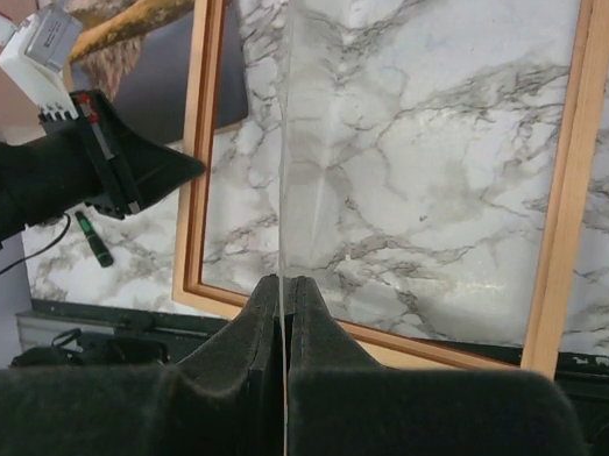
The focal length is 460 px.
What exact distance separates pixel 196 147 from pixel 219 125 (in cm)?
5.4

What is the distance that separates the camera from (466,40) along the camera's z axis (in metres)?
0.350

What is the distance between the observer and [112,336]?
0.650 m

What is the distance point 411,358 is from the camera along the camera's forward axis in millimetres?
378

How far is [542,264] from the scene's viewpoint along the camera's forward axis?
0.310 metres

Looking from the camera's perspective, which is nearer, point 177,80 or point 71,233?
point 177,80

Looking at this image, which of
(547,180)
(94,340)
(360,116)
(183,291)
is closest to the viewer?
(547,180)

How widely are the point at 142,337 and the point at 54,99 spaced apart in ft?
1.255

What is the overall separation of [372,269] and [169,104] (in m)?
0.303

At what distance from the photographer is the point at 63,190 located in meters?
0.337

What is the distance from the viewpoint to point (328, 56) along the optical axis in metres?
0.414

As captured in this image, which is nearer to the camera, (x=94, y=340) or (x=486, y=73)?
(x=486, y=73)

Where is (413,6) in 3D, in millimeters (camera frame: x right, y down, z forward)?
(89, -181, 368)

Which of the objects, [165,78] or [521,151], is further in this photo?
[165,78]

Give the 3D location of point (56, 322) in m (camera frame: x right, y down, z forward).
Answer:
(-0.402, 0.154, 0.740)

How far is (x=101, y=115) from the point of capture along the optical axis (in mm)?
341

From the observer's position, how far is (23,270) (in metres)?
0.813

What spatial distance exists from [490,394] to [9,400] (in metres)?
0.034

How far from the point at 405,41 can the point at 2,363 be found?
2.753ft

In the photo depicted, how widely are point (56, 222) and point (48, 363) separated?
0.234m

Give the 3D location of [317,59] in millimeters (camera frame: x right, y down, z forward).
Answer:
(12, -154, 416)

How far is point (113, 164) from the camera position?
358 mm

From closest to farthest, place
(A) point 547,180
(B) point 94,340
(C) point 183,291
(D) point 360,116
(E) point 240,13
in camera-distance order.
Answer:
1. (A) point 547,180
2. (D) point 360,116
3. (E) point 240,13
4. (C) point 183,291
5. (B) point 94,340
